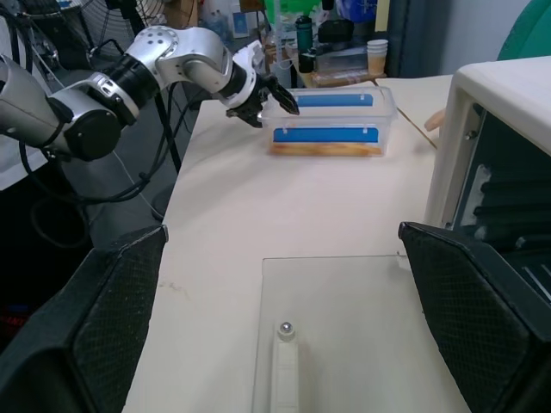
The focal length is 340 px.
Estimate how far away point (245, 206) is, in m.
0.43
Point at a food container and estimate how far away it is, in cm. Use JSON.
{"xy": [343, 122], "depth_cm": 46.5}
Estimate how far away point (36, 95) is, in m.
0.32
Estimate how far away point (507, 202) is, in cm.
25.0
